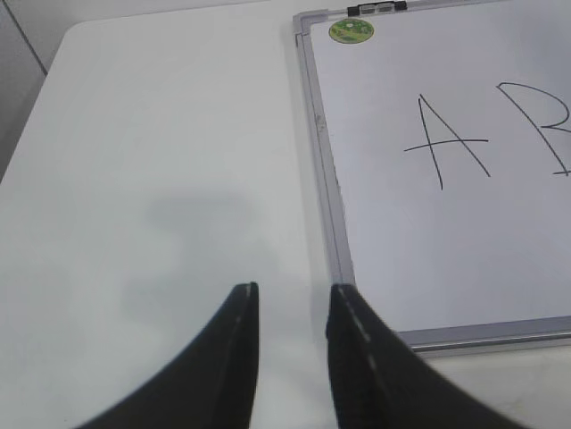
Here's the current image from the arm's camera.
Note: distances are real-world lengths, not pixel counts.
direct distance the point at column 402, row 97–the point at column 123, row 200: 34 cm
distance to the point at column 402, row 96 minus distance to the point at column 540, row 262: 15 cm
the point at column 402, row 97 distance to camera: 53 cm
sensor-to-point at column 123, row 200 distance: 46 cm
depth to the point at column 252, row 349: 10 cm
the point at column 367, row 342 camera distance: 9 cm
the point at column 252, row 349 distance from the point at column 291, row 177: 37 cm
estimated depth of the point at column 291, row 177: 47 cm
